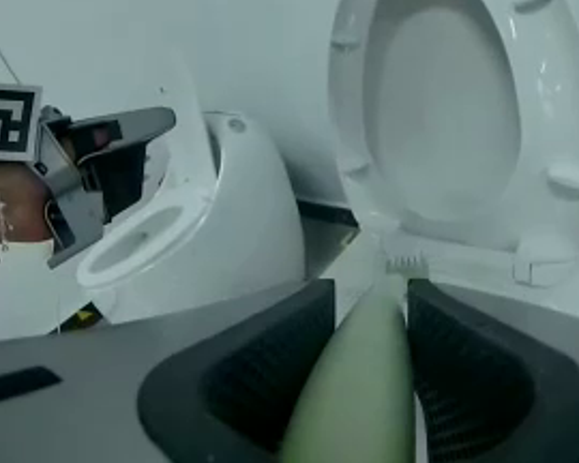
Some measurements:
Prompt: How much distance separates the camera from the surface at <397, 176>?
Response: Looks like 0.441 metres.

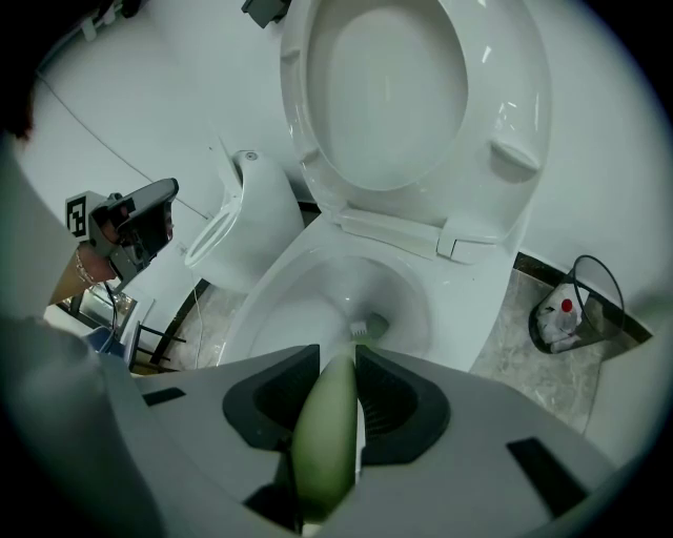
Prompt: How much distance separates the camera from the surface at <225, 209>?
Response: Looks like 0.747 metres.

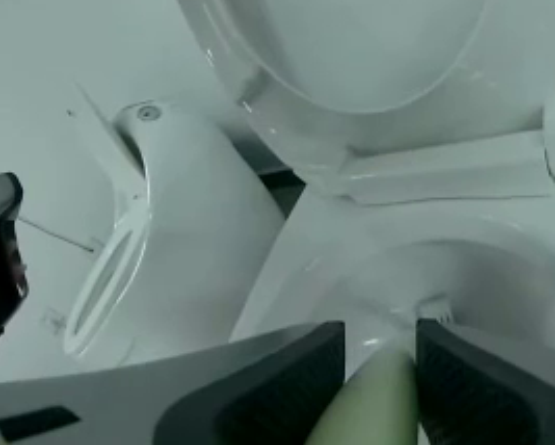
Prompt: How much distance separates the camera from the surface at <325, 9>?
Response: Looks like 0.224 metres.

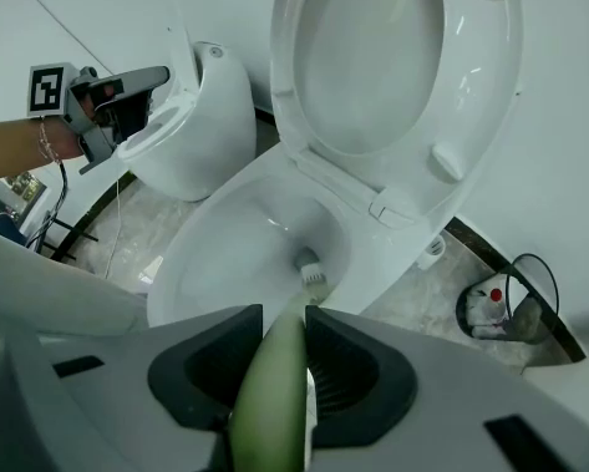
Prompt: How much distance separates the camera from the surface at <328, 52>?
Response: Looks like 0.213 metres.

